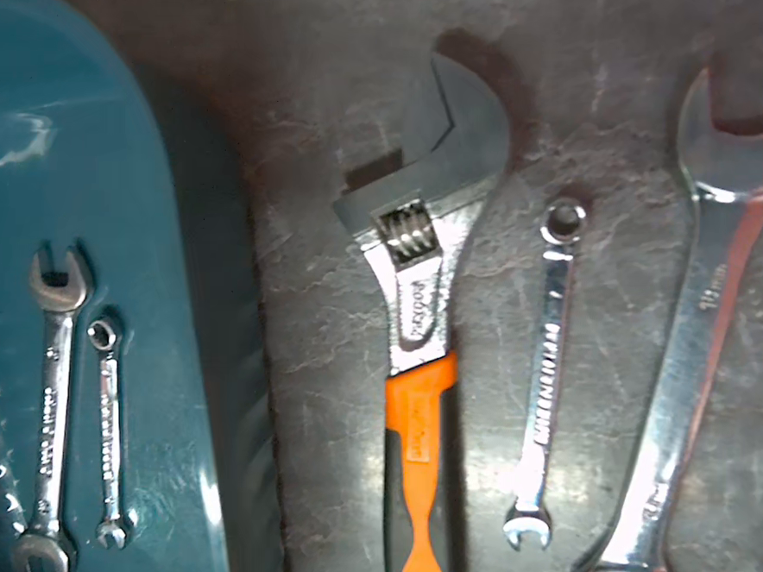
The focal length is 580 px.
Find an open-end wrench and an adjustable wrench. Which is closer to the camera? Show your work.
Open-end wrench: at (46, 554), depth ≈ 26.9 cm
Adjustable wrench: at (408, 216), depth ≈ 17.8 cm
Depths: 17.8 < 26.9
Closer to the camera: adjustable wrench
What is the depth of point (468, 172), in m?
0.167
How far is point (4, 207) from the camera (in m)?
0.235
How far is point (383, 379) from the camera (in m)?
0.205
